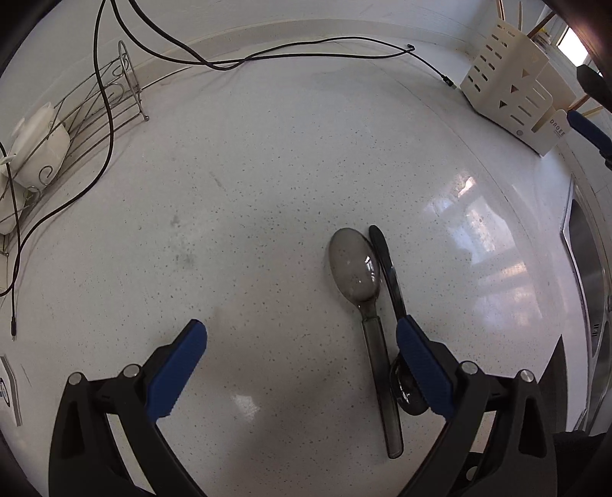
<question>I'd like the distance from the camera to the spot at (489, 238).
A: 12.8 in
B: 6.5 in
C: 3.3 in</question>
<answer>B</answer>
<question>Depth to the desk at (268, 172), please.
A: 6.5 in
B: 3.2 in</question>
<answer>A</answer>
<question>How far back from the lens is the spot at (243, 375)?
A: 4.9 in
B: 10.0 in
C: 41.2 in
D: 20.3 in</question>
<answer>A</answer>
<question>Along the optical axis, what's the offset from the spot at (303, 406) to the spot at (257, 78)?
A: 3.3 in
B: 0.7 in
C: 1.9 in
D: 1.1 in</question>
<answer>A</answer>
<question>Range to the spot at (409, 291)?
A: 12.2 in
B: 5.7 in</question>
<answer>B</answer>
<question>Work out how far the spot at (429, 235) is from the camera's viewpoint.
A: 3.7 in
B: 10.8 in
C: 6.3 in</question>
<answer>C</answer>
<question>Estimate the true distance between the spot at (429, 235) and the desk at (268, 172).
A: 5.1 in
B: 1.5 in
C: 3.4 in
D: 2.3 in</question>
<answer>A</answer>
